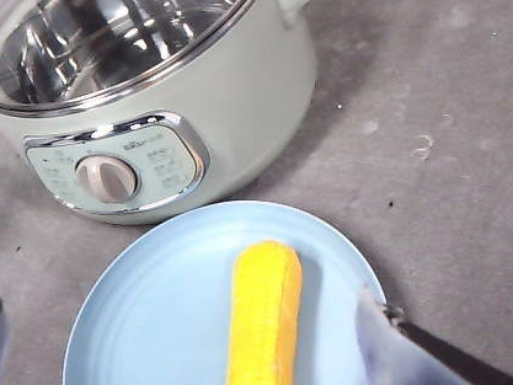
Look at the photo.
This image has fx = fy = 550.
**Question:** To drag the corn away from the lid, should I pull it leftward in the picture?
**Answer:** No

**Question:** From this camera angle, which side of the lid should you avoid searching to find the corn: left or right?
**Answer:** Left

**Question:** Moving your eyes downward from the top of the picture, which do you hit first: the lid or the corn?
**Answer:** The lid

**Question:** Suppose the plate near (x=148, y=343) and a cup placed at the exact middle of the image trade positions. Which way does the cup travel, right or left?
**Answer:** Left

